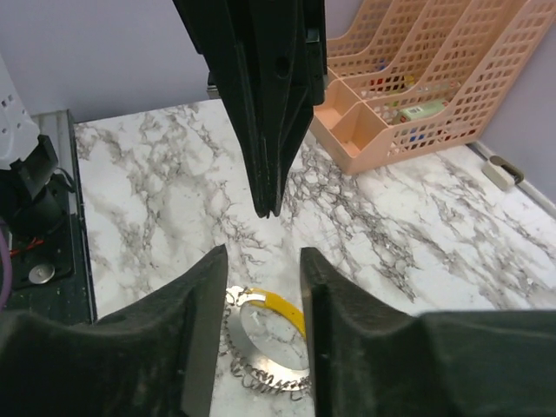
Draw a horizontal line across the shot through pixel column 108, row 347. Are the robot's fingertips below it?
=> No.
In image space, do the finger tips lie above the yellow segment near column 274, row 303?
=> Yes.
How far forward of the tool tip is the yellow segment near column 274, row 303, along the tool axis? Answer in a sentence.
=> Counting only the direction the gripper points, the yellow segment near column 274, row 303 is ahead of the jaw tips by 10.2 centimeters.
